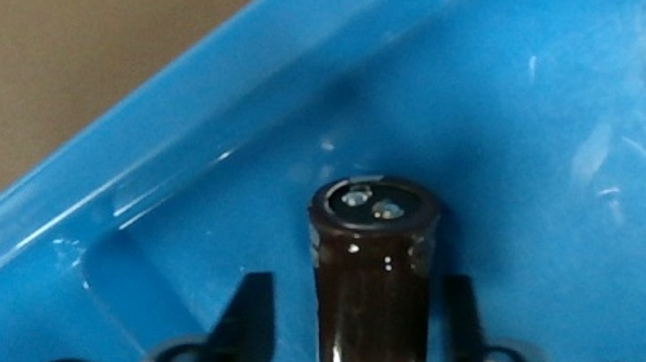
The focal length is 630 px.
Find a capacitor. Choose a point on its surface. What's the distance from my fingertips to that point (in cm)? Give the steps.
Where the fingertips would meet: pixel (355, 331), depth ≈ 16.4 cm
Capacitor: pixel (374, 224), depth ≈ 13.3 cm
Ahead = object depth - fingertip depth = 13.3 - 16.4 = -3.1 cm
Right of the fingertips ≈ 0.6 cm
Down from the fingertips ≈ -3.5 cm
Total distance = sqrt(ahead^2 + right^2 + down^2) = sqrt((-3.1)^2 + 0.6^2 + (-3.5)^2) = 4.7 cm
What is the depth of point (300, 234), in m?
0.162
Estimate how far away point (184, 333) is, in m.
0.175
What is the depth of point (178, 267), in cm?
17.1
